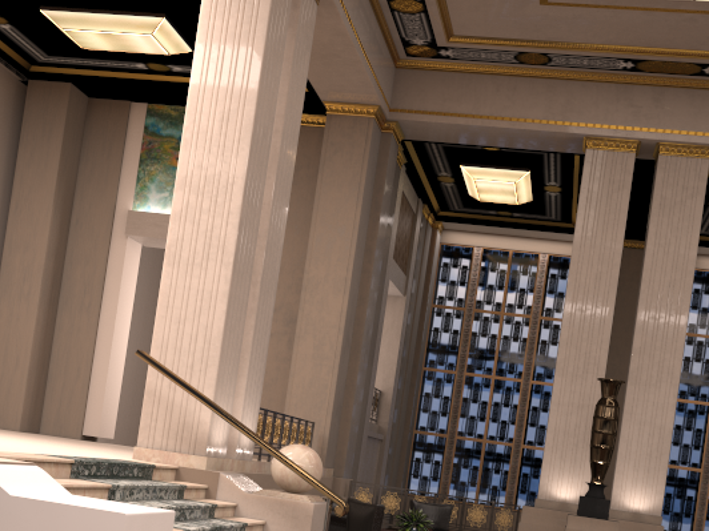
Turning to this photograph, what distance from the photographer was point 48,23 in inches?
642

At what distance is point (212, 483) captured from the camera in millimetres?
10884

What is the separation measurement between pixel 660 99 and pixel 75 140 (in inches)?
346

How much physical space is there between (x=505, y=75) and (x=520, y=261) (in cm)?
765

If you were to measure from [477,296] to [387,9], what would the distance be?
31.8 ft

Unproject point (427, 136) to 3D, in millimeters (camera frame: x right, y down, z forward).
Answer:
(1105, -1951, 18537)

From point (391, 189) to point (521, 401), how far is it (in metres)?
7.51

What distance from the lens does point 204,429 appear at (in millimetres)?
11028

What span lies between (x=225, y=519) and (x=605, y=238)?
8884 millimetres

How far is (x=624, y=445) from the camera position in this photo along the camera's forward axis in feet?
54.3

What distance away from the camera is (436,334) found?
24757 millimetres

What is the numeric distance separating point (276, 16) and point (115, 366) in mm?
8196

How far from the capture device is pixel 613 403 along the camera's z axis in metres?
15.4

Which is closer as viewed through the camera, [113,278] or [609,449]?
[609,449]

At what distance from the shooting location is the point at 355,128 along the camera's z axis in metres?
17.4

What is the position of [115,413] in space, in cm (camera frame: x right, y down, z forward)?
(-384, 235, 1857)

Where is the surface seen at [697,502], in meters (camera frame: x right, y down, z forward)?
(6.83, 4.71, 23.22)

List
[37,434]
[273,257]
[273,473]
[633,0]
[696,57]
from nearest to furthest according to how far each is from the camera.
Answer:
[273,473] < [273,257] < [633,0] < [696,57] < [37,434]

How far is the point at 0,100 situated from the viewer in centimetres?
1803

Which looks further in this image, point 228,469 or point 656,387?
point 656,387

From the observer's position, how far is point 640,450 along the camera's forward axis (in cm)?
1652

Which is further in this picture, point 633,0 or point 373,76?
point 373,76

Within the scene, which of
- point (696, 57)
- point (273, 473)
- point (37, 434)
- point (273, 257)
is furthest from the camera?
point (37, 434)
